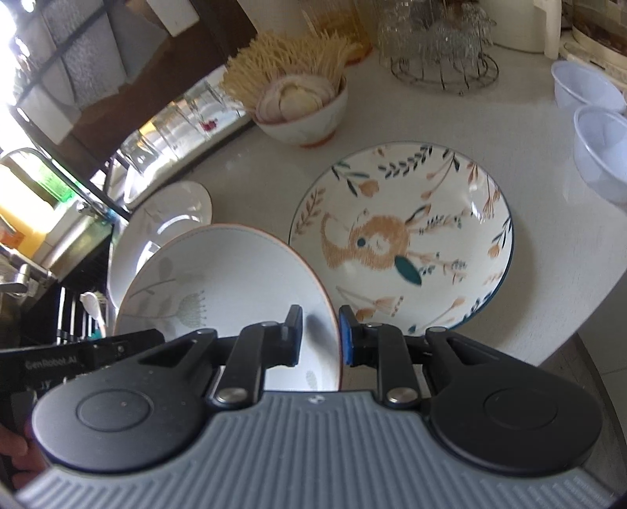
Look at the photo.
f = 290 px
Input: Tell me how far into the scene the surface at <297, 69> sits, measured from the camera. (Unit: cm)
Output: I'd say 29.4 centimeters.
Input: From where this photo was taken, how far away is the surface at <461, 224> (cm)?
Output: Roughly 22.3 centimeters.
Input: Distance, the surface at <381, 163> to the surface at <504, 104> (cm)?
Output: 20.5 centimeters
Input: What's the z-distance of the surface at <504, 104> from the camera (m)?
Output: 0.286 meters, roughly.
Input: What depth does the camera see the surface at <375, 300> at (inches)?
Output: Approximately 8.6 inches.
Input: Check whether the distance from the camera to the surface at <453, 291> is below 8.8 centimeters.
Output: No.
